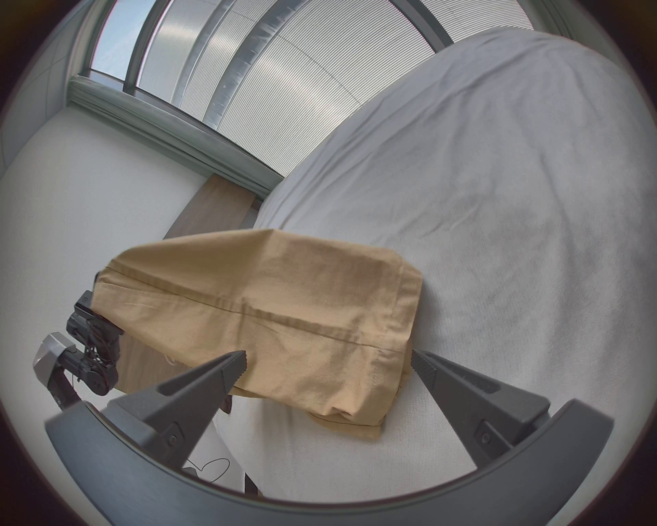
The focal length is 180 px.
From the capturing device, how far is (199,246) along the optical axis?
0.21 m

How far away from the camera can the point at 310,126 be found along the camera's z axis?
98.5 cm

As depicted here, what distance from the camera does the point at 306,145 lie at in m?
1.09

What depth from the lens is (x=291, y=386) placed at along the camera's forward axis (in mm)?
149

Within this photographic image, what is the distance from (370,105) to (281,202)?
0.64m

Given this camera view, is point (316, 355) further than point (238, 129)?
No

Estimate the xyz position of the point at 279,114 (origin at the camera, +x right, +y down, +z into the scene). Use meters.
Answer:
(-0.318, -0.966, 0.919)

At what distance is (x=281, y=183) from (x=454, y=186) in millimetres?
1231

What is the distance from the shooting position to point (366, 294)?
175 millimetres

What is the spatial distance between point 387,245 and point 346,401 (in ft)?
0.64

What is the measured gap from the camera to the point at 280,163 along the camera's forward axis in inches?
47.80

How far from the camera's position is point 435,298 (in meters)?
0.16

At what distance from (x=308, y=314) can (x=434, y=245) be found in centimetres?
16.2

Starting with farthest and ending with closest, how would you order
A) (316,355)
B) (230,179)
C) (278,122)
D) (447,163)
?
(230,179) → (278,122) → (447,163) → (316,355)

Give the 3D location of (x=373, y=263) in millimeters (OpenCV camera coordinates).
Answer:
(47, 0, 181)

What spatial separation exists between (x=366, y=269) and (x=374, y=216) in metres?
0.14

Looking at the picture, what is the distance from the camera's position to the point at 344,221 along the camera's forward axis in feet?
1.14

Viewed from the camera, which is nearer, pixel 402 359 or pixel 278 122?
pixel 402 359

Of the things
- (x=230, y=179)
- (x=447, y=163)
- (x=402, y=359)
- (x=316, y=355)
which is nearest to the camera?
(x=402, y=359)

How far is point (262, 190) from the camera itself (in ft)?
4.20

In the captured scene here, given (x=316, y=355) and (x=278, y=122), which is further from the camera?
(x=278, y=122)

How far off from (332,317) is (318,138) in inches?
49.50

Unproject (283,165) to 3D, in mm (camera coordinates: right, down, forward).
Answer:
(-339, -742, 1227)
